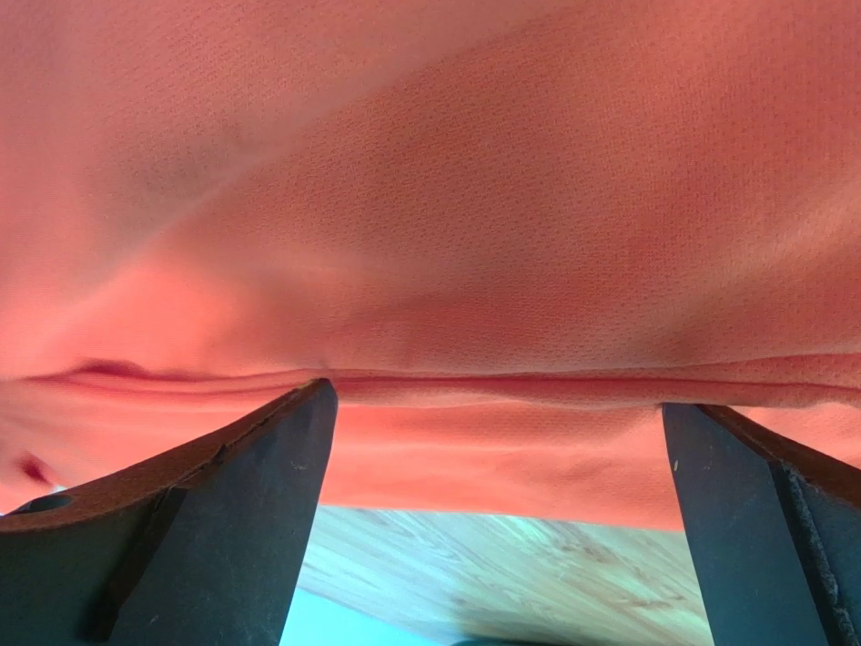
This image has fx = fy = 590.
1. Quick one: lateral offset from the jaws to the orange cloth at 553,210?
right: 10 millimeters
